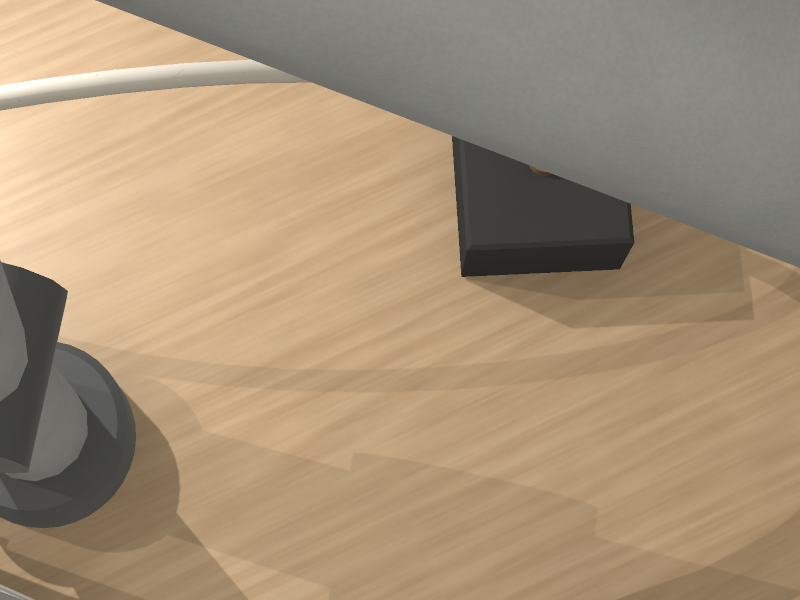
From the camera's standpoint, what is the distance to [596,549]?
0.745m

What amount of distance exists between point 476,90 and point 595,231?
20.66 inches

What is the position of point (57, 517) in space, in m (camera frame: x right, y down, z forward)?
(-0.152, 0.097, 0.715)

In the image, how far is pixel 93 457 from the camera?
0.716 m

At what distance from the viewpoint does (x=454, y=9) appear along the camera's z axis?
0.205 metres

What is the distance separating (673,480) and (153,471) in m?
0.243

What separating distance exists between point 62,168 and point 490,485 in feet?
0.851

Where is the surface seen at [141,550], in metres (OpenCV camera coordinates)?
(-0.119, 0.115, 0.740)

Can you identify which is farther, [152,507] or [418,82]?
[152,507]

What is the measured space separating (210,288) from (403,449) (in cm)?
12.1

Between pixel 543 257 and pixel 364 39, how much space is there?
1.803 feet

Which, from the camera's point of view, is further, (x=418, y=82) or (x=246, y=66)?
(x=246, y=66)

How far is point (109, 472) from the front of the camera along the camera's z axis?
717 mm

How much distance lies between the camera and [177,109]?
79.7 cm

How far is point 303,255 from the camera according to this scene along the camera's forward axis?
30.65 inches

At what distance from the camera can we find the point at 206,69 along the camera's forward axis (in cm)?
59.7

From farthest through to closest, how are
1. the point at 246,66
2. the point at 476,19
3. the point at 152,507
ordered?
the point at 152,507, the point at 246,66, the point at 476,19

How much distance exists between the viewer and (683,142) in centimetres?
22.8

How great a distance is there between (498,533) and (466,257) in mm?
129

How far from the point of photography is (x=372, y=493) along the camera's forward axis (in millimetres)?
749

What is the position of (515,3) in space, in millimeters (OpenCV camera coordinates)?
(15, -38, 206)

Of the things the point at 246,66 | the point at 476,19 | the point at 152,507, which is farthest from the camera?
the point at 152,507
